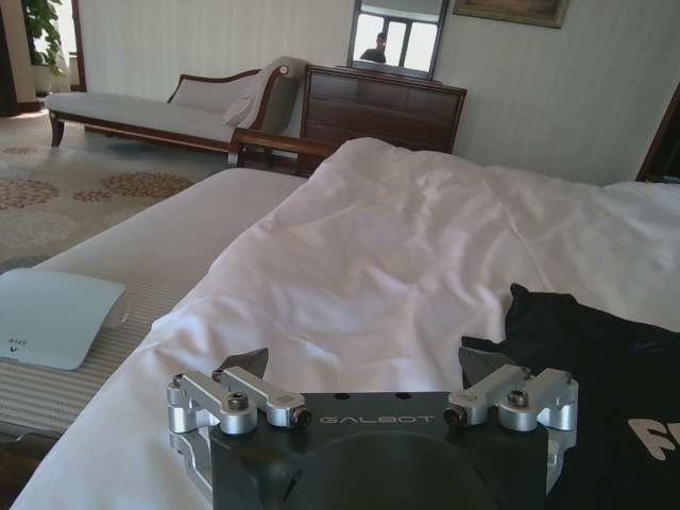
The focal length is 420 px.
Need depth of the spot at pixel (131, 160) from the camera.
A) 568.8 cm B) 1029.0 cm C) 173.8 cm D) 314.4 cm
D

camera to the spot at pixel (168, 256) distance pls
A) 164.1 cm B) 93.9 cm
B

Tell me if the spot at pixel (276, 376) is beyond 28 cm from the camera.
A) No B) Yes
B

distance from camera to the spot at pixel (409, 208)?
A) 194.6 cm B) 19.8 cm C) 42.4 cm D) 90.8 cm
D

